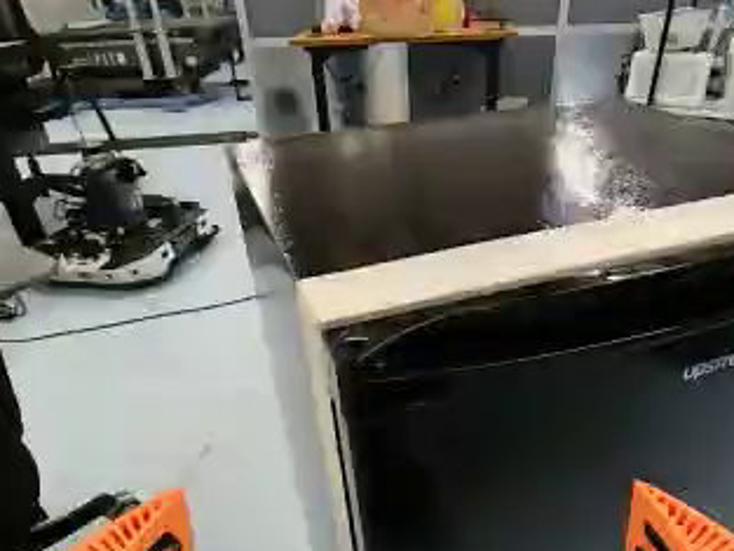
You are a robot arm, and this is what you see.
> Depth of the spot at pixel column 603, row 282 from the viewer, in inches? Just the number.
11.2
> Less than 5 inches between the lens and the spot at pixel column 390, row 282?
Nope
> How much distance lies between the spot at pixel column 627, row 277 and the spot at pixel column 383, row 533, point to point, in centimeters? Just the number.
19.0
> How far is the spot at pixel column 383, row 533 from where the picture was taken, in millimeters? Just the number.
289
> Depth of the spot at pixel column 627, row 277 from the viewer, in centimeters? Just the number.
28.7
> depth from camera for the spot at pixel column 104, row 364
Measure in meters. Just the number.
1.711
